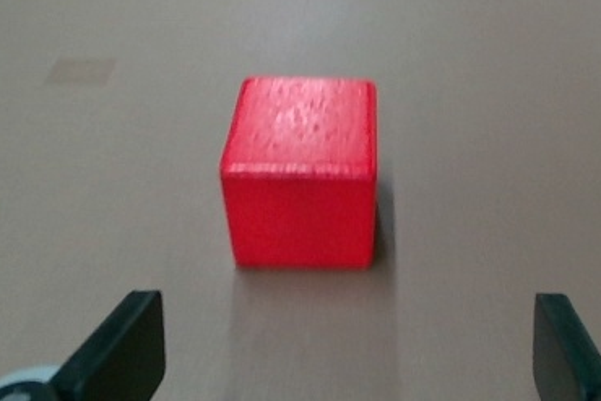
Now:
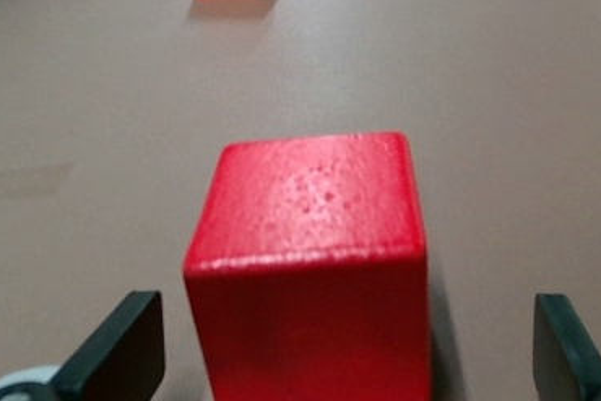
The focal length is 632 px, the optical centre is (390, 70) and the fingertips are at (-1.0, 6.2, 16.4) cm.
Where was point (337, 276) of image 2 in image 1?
[318, 183]
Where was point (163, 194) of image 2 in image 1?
[188, 94]
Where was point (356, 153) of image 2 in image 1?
[338, 95]
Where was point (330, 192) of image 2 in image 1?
[317, 124]
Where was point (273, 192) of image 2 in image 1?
[278, 120]
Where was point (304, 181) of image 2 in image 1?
[300, 113]
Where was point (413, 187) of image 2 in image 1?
[374, 127]
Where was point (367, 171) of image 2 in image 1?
[344, 111]
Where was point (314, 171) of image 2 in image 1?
[307, 106]
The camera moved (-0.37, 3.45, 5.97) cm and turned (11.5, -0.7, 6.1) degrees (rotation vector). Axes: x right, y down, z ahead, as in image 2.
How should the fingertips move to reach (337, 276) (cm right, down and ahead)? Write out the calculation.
In image 1: (318, 183)
Lens distortion: small
Corrected for the turn = (318, 183) rotated by (-11.5, 0.7, -6.1) degrees = (342, 327)
Disparity in y = 327 - 276 = 51 px
Pixels from centre = 327 - 70 = 257 px
Depth = (focal length × move down - pixels from centre × move ahead) / disparity = (632 × 3.45 - 257 × 5.97) / 51 = (2180.4 - 1534.29) / 51 = 646.11 / 51 = 12.7 cm
Right of the camera = (x - centre x) × depth / focal length = (337 - 390) × 12.7 / 632 = -1.1 cm
Down from the camera = (y - centre y) × depth / focal length = (276 - 70) × 12.7 / 632 = 4.1 cm
Offset = (right, down, depth) - fingertips = (-1.1, 4.1, 12.7) - (-1.0, 6.2, 16.4) = (-0.1, -2.1, -3.7) cm
If I closed now, would that point be between the fingertips? no
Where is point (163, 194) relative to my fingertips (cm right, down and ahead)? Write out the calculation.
In image 1: (188, 94)
Lens distortion: small
Corrected for the turn = (188, 94) rotated by (-11.5, 0.7, -6.1) degrees = (201, 245)
Disparity in y = 245 - 194 = 51 px
Pixels from centre = 245 - 70 = 175 px
Depth = (focal length × move down - pixels from centre × move ahead) / disparity = (632 × 3.45 - 175 × 5.97) / 51 = (2180.4 - 1044.75) / 51 = 1135.65 / 51 = 22.3 cm
Right of the camera = (x - centre x) × depth / focal length = (163 - 390) × 22.3 / 632 = -8.0 cm
Down from the camera = (y - centre y) × depth / focal length = (194 - 70) × 22.3 / 632 = 4.4 cm
Offset = (right, down, depth) - fingertips = (-8.0, 4.4, 22.3) - (-1.0, 6.2, 16.4) = (-7.0, -1.8, 5.9) cm
If I closed now, would that point be between the fingertips? no
